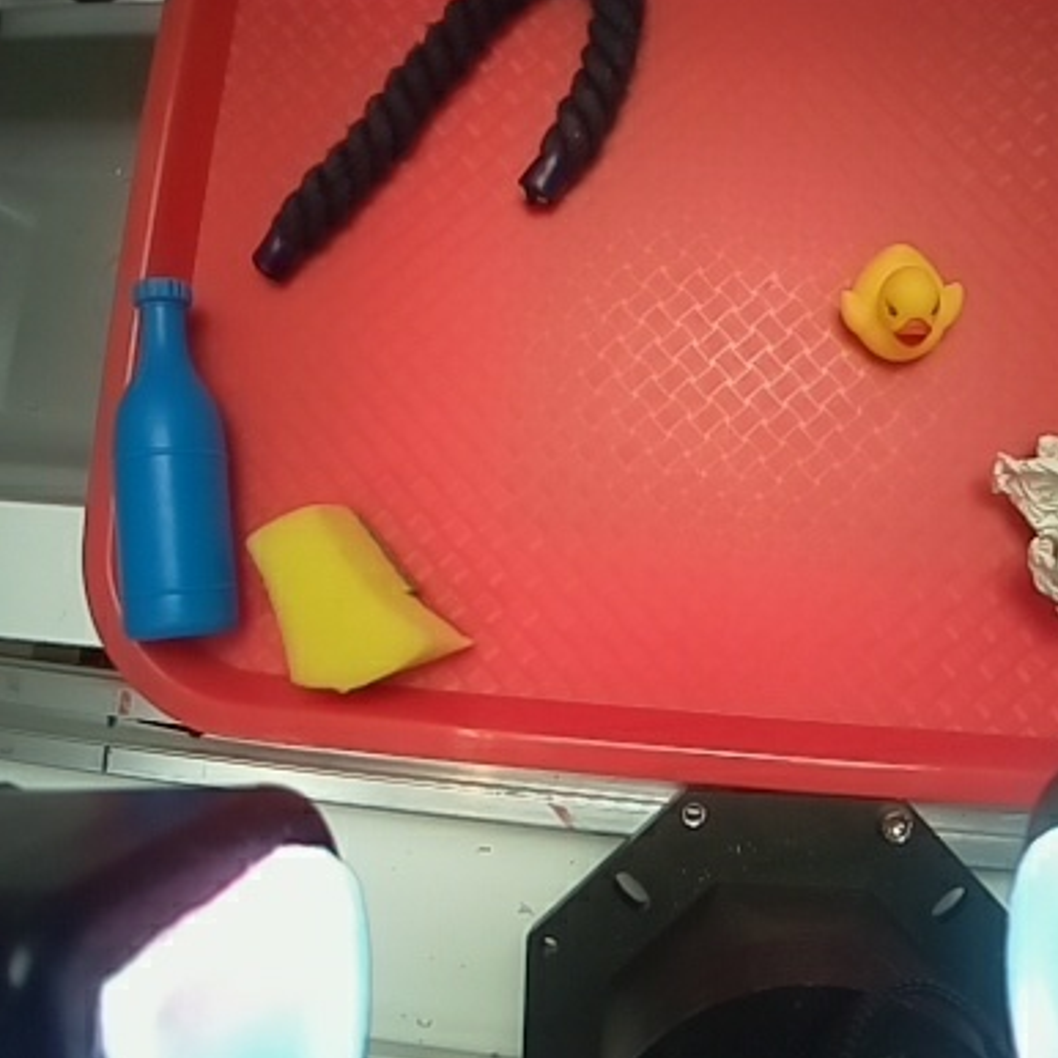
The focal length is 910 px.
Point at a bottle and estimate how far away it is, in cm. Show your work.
Pixel: (168, 478)
Endpoints: (163, 277), (181, 635)
Size in pixels = √((181 - 163)² + (635 - 277)²) = 358 px
Actual size ≈ 11.1 cm
Distance = focal length · actual size / size in pixels = 910 · 11.1 / 358 = 28.2 cm
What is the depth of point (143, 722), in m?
0.29
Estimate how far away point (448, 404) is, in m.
0.29
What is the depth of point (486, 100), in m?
0.30
